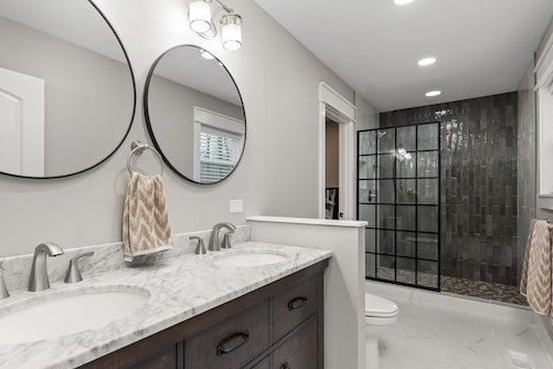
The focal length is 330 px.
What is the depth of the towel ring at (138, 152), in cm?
140.1
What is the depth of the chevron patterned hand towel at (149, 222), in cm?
131.8
